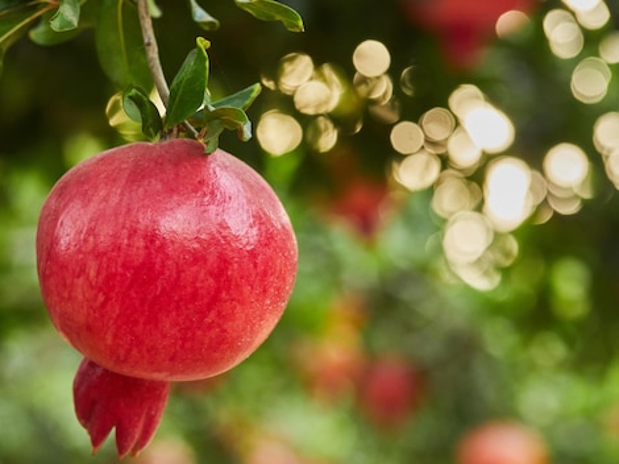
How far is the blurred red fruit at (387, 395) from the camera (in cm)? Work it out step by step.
Edge pixels: (390, 356), (390, 426)
Real size ~ 7.6 cm
Size in pixels = 426 - 356 = 70 px
Focal length ~ 3490 px
Depth = focal length * real size / size in pixels = 3490 * 7.6 / 70 = 378.9 cm
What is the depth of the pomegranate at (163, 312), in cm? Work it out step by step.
Edge pixels: (134, 143), (134, 455)
Real size ~ 9.8 cm
Size in pixels = 455 - 143 = 312 px
Depth = focal length * real size / size in pixels = 3490 * 9.8 / 312 = 109.6 cm
